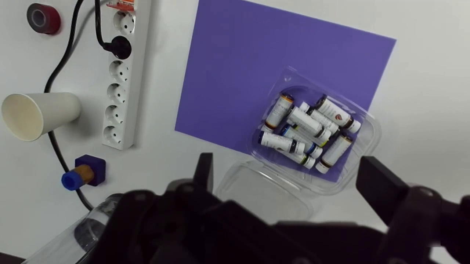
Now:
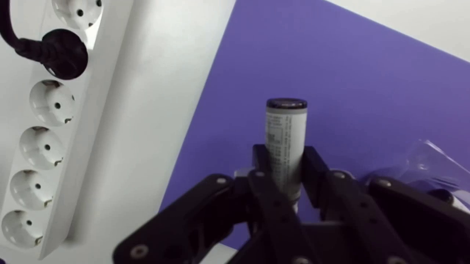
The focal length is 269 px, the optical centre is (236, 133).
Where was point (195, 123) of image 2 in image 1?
[187, 76]
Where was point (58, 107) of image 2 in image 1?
[121, 74]
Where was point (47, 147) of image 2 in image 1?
[119, 95]
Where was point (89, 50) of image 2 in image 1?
[131, 44]
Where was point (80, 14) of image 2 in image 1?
[125, 27]
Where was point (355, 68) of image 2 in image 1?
[264, 35]
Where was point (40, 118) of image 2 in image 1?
[114, 79]
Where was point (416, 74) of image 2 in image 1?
[299, 34]
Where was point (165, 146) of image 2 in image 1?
[174, 90]
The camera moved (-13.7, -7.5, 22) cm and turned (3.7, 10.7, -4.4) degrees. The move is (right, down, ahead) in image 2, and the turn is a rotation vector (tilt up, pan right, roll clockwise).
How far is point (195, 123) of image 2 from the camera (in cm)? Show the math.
Match in image 1: (187, 76)
Lens distortion: small
With the camera's turn undone = (187, 76) rotated by (-3.7, -10.7, 4.4) degrees = (138, 86)
Parallax in x = 138 - 195 = -57 px
Pixels from centre = 138 - 236 = -98 px
Depth = (focal length * move right - pixels from centre * move ahead) / parallax = (269 * (-13.7) - (-98) * 22) / (-57) = (-3685.3 - (-2156)) / (-57) = -1529.3 / (-57) = 26.8 cm
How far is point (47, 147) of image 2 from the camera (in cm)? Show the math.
Match in image 1: (119, 95)
Lens distortion: small
With the camera's turn undone = (119, 95) rotated by (-3.7, -10.7, 4.4) degrees = (58, 98)
Parallax in y = 98 - 147 = -49 px
Pixels from centre = 98 - 133 = -35 px
Depth = (focal length * move down - pixels from centre * move ahead) / parallax = (269 * (-7.5) - (-35) * 22) / (-49) = (-2017.5 - (-770)) / (-49) = -1247.5 / (-49) = 25.5 cm
